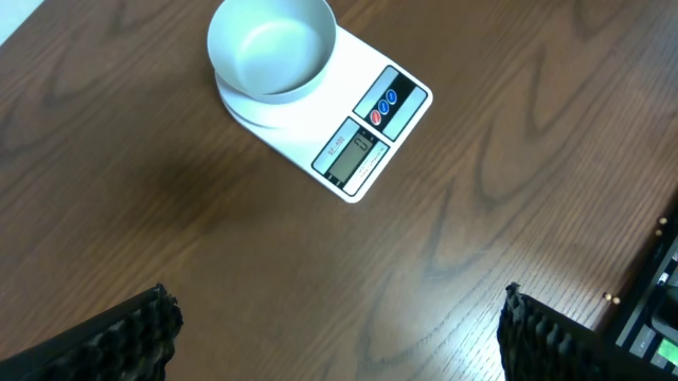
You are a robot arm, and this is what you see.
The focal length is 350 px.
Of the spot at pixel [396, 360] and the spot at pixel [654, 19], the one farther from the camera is the spot at pixel [654, 19].
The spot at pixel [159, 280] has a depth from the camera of 36.2 cm.
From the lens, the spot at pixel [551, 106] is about 38.4 cm away.
